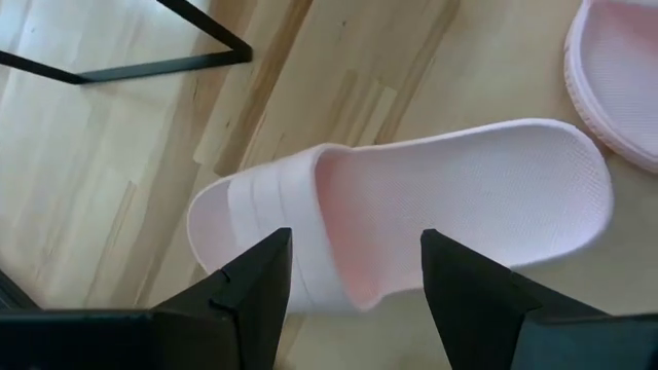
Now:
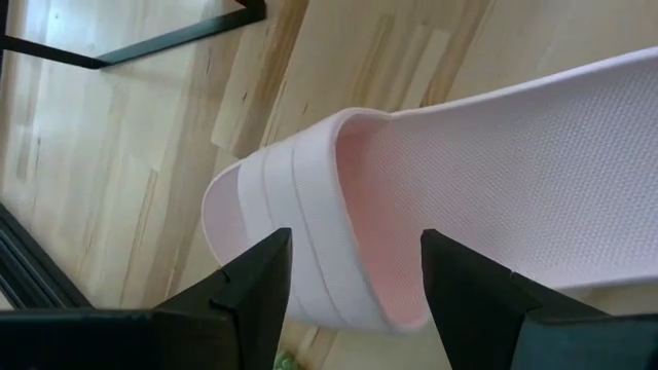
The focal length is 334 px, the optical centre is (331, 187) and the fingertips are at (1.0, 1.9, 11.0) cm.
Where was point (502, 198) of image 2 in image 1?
[437, 213]
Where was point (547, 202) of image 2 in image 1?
[468, 216]
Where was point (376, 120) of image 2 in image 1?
[343, 153]
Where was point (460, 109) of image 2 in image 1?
[407, 148]
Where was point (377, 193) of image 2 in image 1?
[340, 208]
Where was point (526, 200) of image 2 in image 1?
[455, 215]
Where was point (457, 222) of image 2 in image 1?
[406, 231]
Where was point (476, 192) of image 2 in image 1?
[419, 208]
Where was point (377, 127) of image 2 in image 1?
[344, 158]
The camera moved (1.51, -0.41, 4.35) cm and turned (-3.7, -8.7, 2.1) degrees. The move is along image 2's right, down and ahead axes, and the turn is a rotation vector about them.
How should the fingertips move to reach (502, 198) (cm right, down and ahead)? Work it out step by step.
Match in image 1: (437, 213)
Lens distortion: small, but the point shifts too little to triangulate reliably
Depth ≈ 14.2 cm
Right of the camera = (x − centre x) × depth ÷ focal length = (502 − 331) × 14.2 ÷ 334 = 7.3 cm
Down from the camera = (y − centre y) × depth ÷ focal length = (198 − 187) × 14.2 ÷ 334 = 0.5 cm
From the fingertips = (right, down, depth) − fingertips = (7.3, 0.5, 14.2) − (1.0, 1.9, 11.0) = (6.3, -1.4, 3.2) cm
Between the fingers? no
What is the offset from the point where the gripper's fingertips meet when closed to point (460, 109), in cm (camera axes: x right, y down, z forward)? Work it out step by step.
Match in image 1: (407, 148)
Lens distortion: small
Corrected for the turn = (407, 148) rotated by (3.7, 8.7, -2.1) degrees = (462, 120)
Shift in y = 120 − 109 = 11 px
Pixels from centre = 120 − 187 = -67 px
Depth = (focal length × move down − pixels from centre × move ahead) ÷ shift = (334 × (-0.41) − (-67) × 4.35) ÷ 11 = (-136.94 − (-291.45)) ÷ 11 = 154.51 ÷ 11 = 14.0 cm
Right of the camera = (x − centre x) × depth ÷ focal length = (460 − 331) × 14.0 ÷ 334 = 5.4 cm
Down from the camera = (y − centre y) × depth ÷ focal length = (109 − 187) × 14.0 ÷ 334 = -3.3 cm
From the fingertips = (right, down, depth) − fingertips = (5.4, -3.3, 14.0) − (1.0, 1.9, 11.0) = (4.4, -5.2, 3.0) cm
Between the fingers? no
